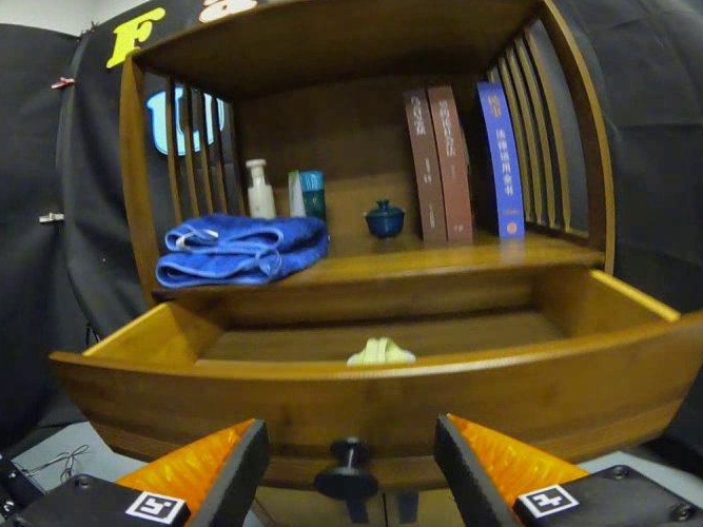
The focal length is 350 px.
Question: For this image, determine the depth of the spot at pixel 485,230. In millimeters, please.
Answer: About 527 millimeters

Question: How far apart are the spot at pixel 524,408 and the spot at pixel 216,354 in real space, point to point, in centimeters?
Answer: About 37.8 centimeters

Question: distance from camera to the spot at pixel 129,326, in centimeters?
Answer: About 30.2 centimeters

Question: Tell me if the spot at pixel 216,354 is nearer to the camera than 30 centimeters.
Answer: Nope

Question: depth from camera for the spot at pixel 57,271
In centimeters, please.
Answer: About 99.6 centimeters

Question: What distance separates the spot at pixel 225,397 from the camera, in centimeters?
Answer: About 17.2 centimeters

